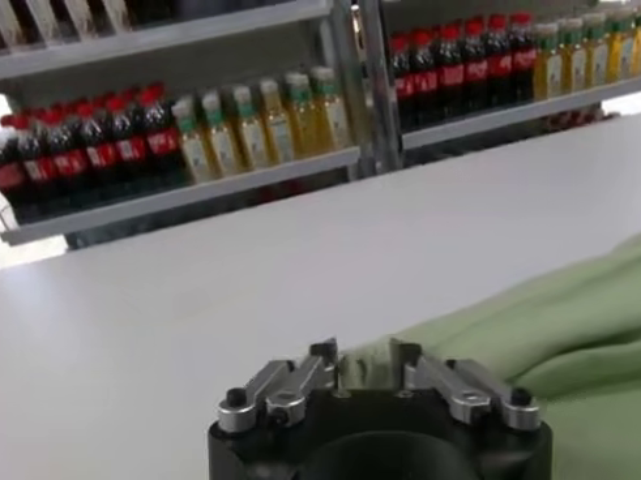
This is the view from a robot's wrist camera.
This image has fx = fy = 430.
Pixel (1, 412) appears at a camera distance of 29.9 cm.
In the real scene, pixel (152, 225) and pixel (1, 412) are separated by 106.6 cm, point to point.
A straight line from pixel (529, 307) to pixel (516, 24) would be 112.6 cm long.
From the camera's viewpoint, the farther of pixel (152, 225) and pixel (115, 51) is pixel (152, 225).
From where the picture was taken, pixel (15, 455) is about 25.9 cm away.
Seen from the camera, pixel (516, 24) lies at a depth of 113.1 cm.
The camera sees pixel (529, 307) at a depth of 27.4 cm.
